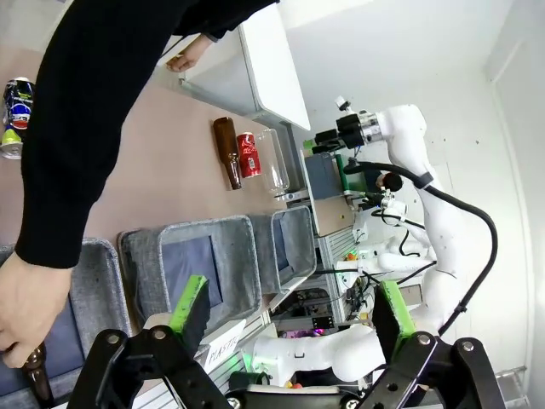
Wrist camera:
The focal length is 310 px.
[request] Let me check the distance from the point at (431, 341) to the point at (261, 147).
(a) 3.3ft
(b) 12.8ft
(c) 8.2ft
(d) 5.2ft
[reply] a
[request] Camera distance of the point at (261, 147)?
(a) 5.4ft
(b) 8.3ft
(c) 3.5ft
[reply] c
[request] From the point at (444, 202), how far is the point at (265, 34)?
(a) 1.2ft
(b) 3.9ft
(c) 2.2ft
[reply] b
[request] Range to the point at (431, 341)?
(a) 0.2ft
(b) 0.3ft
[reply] b
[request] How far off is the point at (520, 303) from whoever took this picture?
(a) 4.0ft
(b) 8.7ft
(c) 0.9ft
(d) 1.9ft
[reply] b
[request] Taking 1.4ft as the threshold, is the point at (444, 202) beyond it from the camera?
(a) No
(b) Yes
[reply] b
